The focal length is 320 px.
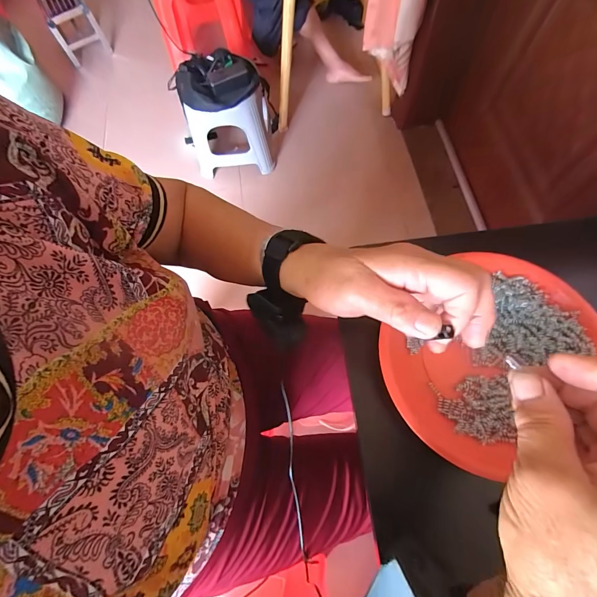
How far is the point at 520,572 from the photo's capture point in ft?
0.482

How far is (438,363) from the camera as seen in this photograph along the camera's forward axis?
310 mm

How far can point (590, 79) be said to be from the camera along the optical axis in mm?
788

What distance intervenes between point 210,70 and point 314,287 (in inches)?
45.70

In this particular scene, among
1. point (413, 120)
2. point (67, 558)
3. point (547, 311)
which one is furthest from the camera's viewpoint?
point (413, 120)

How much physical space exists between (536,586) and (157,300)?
0.905 feet

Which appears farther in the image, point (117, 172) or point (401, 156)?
point (401, 156)

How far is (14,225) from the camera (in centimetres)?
18.1

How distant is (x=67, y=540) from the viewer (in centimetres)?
17.1

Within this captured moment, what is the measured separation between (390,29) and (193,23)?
38.31 inches

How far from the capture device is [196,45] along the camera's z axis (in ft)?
4.966

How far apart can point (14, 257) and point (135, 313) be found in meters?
0.084

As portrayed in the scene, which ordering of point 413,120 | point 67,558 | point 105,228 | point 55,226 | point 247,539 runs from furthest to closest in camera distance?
point 413,120 > point 247,539 > point 105,228 > point 55,226 > point 67,558

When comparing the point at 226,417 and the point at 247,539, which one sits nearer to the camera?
the point at 226,417

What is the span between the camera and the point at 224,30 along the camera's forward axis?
141.4 cm

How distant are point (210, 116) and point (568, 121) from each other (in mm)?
1054

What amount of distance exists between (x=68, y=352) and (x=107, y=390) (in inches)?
1.40

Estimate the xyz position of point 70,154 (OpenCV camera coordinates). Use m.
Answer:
(-0.164, -0.103, 0.223)

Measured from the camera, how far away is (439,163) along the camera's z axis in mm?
1287

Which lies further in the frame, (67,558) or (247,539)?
(247,539)

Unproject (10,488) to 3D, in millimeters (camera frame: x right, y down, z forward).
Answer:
(-143, 95, 154)

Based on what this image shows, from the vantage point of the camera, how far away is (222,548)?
0.403 m

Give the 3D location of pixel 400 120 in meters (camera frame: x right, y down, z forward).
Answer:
(0.442, -0.771, 1.403)
